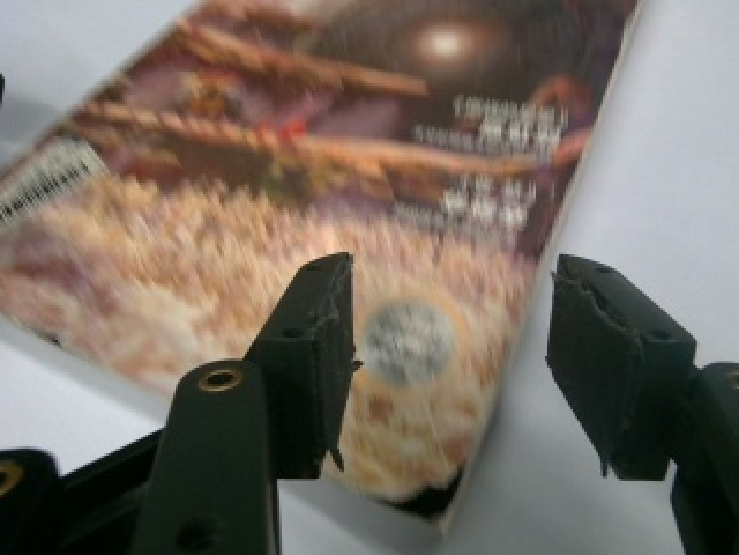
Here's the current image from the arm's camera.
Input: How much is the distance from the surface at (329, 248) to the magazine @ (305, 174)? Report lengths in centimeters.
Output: I'd say 3.0cm.
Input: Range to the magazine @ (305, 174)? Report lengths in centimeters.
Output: 15.9cm or so.
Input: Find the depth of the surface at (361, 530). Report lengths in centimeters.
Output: Somewhere near 11.0cm.
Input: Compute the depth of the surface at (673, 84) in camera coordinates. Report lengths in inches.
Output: Around 6.6in.
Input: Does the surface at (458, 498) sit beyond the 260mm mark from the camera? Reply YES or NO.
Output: NO.
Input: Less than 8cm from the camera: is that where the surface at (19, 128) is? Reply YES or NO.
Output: NO.
